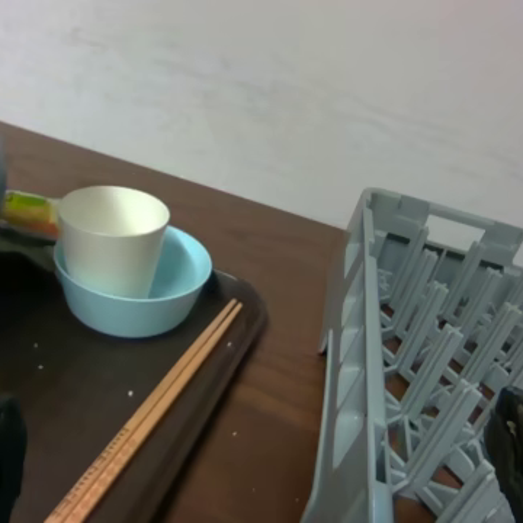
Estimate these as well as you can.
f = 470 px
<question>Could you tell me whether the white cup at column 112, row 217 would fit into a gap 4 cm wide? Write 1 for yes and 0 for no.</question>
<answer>0</answer>
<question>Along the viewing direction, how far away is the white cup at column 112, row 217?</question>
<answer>34.8 cm</answer>
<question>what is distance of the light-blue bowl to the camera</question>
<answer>32.9 cm</answer>
